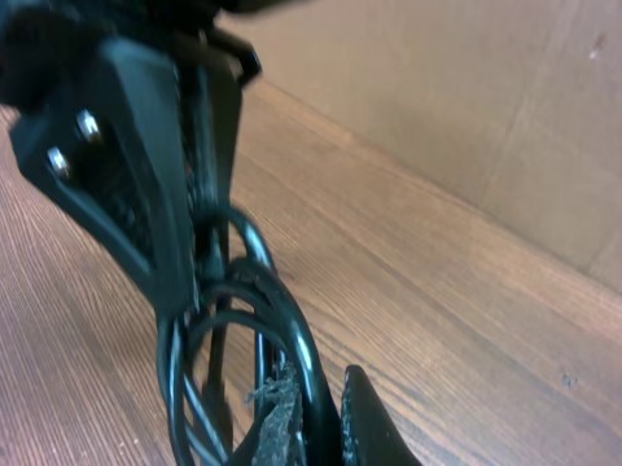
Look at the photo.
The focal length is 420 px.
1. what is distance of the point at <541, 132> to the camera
43.7 centimeters
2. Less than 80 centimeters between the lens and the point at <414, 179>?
yes
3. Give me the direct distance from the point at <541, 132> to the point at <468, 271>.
17.0 centimeters
